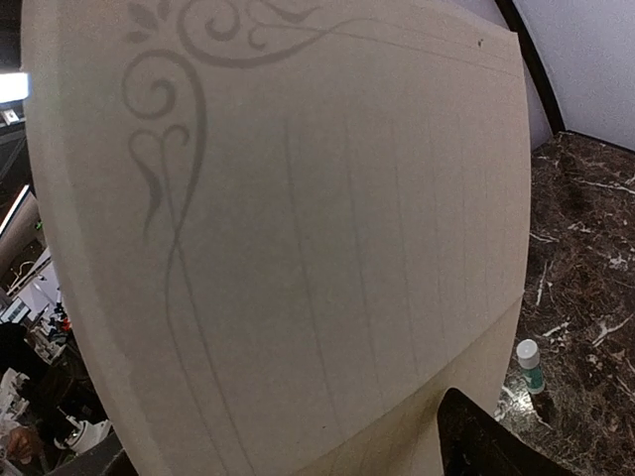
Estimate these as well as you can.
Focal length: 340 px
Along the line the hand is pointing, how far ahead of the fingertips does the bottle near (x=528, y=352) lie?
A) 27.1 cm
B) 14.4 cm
B) 14.4 cm
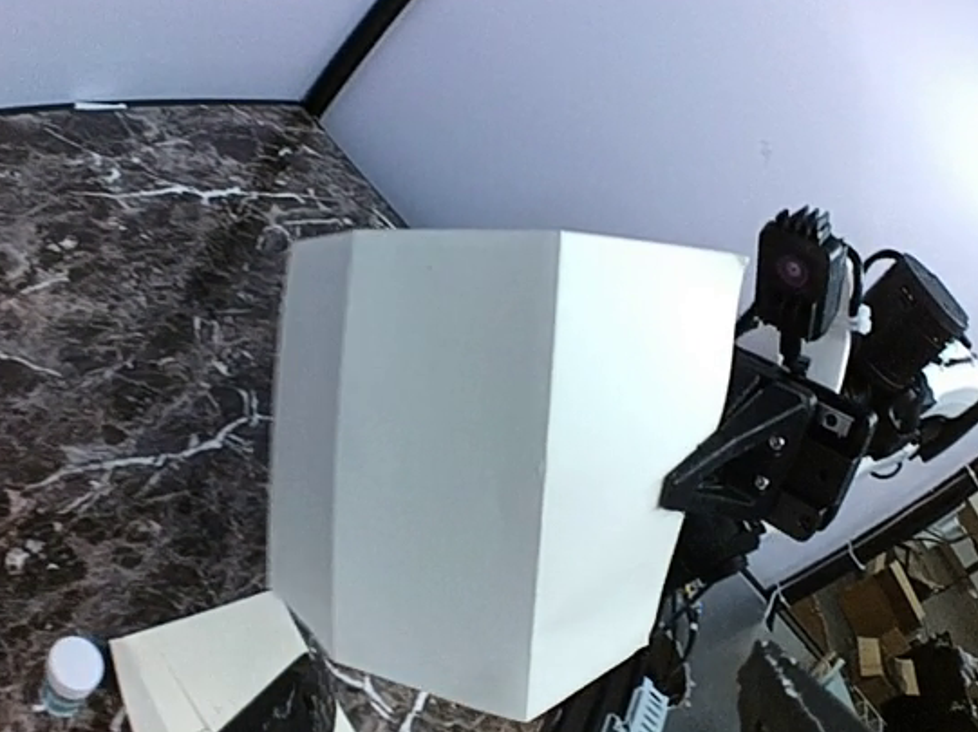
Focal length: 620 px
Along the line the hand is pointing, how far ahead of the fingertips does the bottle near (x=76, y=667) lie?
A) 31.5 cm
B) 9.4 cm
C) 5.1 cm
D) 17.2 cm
C) 5.1 cm
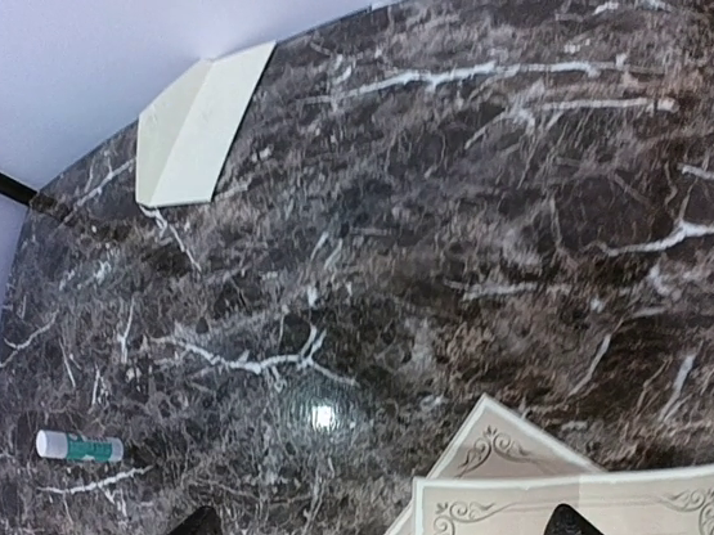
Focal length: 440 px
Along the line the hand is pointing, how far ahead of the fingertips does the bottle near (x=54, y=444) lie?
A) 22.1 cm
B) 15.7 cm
B) 15.7 cm
